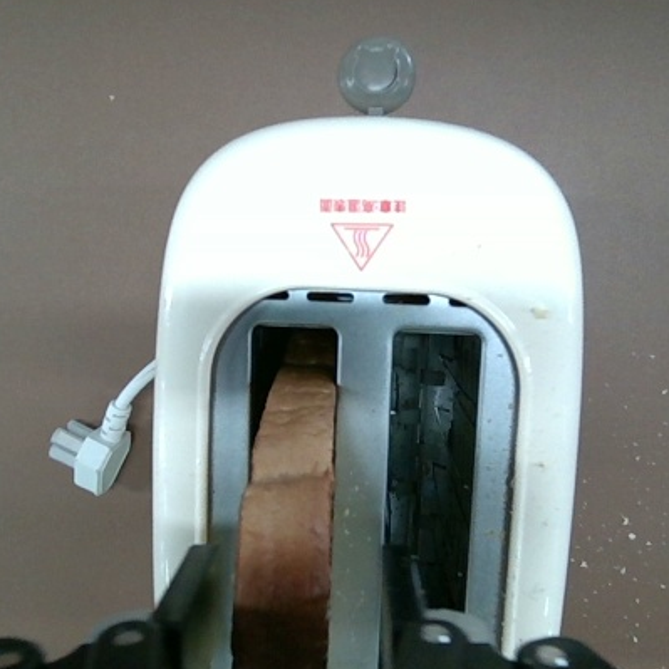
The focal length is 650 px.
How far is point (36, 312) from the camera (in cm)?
35.7
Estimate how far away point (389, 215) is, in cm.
17.9
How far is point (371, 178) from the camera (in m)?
0.179
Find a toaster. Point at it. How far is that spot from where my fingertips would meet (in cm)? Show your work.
Where the fingertips would meet: pixel (298, 580), depth ≈ 16.4 cm
Toaster: pixel (363, 528), depth ≈ 19.5 cm
Forward = object depth - fingertip depth = 19.5 - 16.4 = 3.1 cm
Right of the fingertips ≈ 1.7 cm
Down from the fingertips ≈ -0.4 cm
Straight-line distance = √(forward² + right² + down²) = √(3.1² + 1.7² + (-0.4)²) = 3.6 cm
